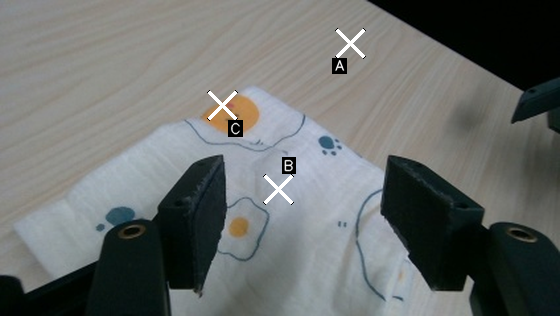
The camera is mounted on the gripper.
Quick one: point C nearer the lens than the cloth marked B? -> No
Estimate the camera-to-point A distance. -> Roughly 272 millimeters
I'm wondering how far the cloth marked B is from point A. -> Roughly 196 millimeters
